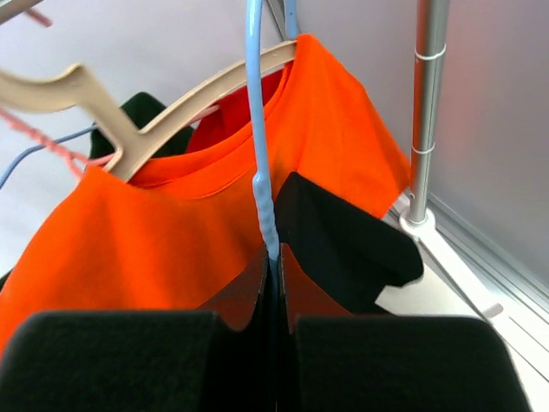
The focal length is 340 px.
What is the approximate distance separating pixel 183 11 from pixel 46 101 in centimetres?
39.5

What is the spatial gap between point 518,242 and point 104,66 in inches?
25.19

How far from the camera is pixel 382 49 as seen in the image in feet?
1.399

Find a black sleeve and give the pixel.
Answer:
[343, 240]

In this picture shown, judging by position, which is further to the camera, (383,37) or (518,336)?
(518,336)

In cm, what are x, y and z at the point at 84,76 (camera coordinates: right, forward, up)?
(-10.1, 18.1, 6.9)

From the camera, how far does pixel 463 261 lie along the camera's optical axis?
0.525 meters

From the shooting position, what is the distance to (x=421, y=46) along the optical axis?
9.61 inches

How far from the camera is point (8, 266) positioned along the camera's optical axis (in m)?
0.591

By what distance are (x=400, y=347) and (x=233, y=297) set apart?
6.1cm

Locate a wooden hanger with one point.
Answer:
(154, 123)

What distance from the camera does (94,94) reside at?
188 millimetres

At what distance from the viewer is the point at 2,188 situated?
0.501 m

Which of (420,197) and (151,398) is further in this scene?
(420,197)

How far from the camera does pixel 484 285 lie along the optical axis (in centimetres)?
50.2

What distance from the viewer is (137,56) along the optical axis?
49.1 centimetres

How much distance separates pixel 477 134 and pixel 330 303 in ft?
1.309

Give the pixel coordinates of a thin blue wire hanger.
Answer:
(258, 129)

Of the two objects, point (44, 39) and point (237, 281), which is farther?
point (44, 39)

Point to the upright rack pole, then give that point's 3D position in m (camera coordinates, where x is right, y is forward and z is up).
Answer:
(429, 112), at (0.141, 0.305, 0.085)

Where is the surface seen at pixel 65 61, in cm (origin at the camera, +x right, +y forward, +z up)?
(-27.3, 44.3, 18.9)
